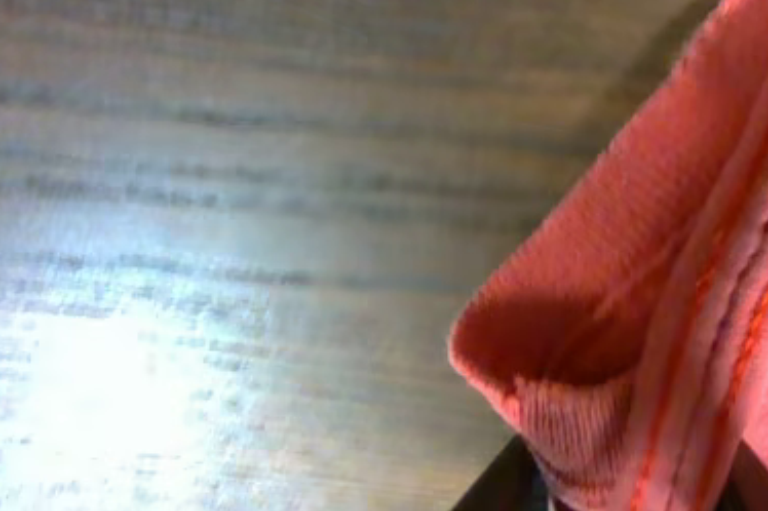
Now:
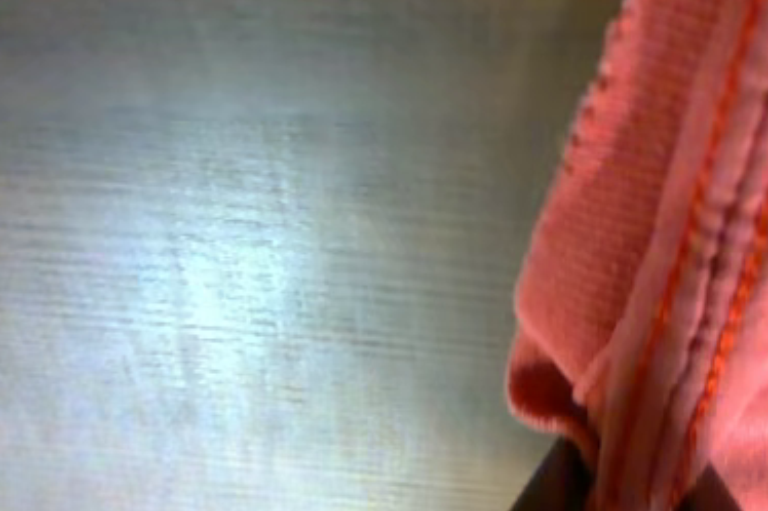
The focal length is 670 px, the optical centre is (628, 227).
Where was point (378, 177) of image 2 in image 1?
[352, 318]
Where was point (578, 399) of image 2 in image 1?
on the gripper
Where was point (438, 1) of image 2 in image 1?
[423, 182]
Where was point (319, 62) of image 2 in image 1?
[313, 221]
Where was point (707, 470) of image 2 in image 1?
on the gripper
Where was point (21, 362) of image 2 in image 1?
out of view
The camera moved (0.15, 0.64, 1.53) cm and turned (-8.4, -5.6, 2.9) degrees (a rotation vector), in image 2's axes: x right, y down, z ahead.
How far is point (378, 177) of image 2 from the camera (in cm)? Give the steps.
In image 1: (352, 318)
Lens distortion: small
Without the rotation = (352, 318) rotated by (8.4, 5.6, -2.9) degrees = (431, 229)
Parallax in x = 431 − 378 = 53 px
Pixels from centre = 431 − 628 = -197 px
Depth = (focal length × move right − pixels from centre × move ahead) / parallax = (670 × 0.15 − (-197) × 1.53) / 53 = (100.5 − (-301.41)) / 53 = 401.91 / 53 = 7.6 cm
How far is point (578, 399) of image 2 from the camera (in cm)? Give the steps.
In image 1: it moves with the camera, so can't triangulate
Depth by eye ≈ 8.1 cm
